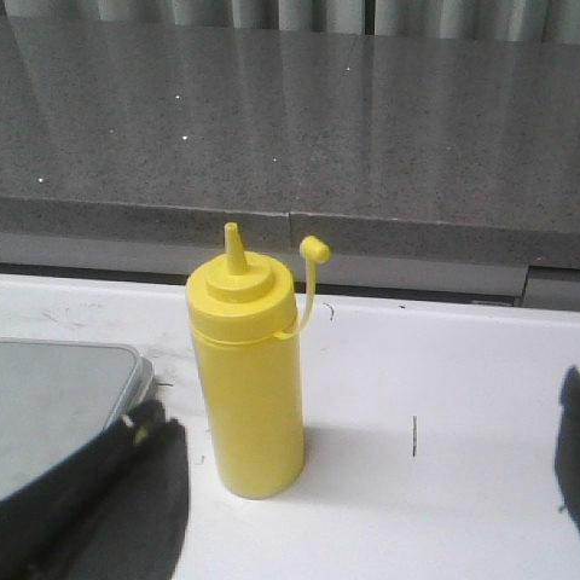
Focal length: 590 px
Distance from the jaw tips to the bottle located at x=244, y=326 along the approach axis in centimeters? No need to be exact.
19

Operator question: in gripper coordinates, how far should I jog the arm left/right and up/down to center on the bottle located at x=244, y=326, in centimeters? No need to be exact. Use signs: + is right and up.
[-6, -6]

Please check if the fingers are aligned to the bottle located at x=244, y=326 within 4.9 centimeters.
no

